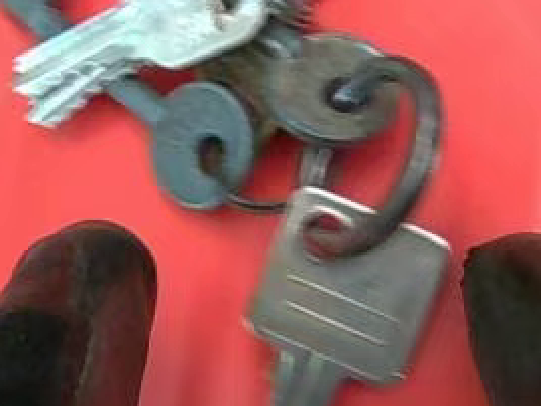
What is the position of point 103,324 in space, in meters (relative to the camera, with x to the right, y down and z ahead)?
(-0.016, 0.012, 0.077)

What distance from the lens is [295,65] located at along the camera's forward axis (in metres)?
0.115

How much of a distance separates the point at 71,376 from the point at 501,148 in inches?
2.72

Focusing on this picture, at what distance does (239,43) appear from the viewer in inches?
4.67

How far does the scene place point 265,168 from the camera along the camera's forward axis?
0.404 ft

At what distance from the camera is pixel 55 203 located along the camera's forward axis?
137mm

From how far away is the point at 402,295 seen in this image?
0.102 meters

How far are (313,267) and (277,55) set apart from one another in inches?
1.26

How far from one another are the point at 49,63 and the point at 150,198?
0.088ft

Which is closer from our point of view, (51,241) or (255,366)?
(51,241)

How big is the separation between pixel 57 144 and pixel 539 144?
0.260 feet

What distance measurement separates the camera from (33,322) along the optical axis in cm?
7.1

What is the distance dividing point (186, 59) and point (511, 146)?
4.8cm

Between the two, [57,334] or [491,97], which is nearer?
[57,334]

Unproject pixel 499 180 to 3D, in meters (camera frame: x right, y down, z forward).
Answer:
(0.031, -0.003, 0.110)

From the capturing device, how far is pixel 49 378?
6.5cm

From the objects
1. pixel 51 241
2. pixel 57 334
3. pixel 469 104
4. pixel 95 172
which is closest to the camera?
pixel 57 334

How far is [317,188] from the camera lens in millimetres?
109

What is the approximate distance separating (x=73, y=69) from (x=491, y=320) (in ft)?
0.250

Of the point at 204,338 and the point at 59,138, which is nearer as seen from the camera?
the point at 204,338

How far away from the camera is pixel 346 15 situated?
125 mm

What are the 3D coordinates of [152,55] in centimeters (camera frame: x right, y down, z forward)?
(-1.8, -2.2, 12.4)

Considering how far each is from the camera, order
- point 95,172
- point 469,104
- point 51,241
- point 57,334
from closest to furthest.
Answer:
point 57,334 → point 51,241 → point 469,104 → point 95,172
